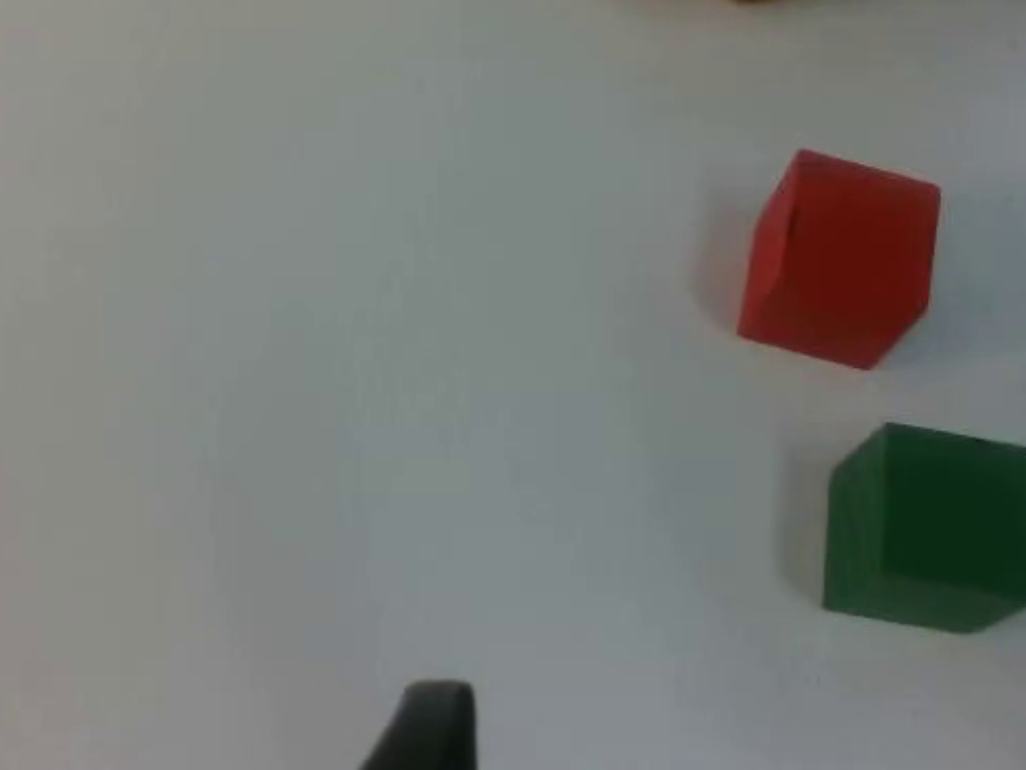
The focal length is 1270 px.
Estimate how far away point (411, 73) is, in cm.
47.3
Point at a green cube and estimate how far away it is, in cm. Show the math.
Location: (935, 512)
Edges: (931, 628), (941, 433)
Size in the image = √((941 - 931)² + (628 - 433)²) = 195 px
Real size ≈ 6.3 cm
Depth = focal length · real size / size in the image = 1270 · 6.3 / 195 = 41.0 cm
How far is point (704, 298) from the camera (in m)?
0.45
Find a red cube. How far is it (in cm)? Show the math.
Location: (843, 238)
Edges: (818, 357), (867, 168)
Size in the image = √((867 - 818)² + (357 - 168)²) = 195 px
Real size ≈ 6.6 cm
Depth = focal length · real size / size in the image = 1270 · 6.6 / 195 = 43.0 cm
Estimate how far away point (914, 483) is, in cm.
38.6
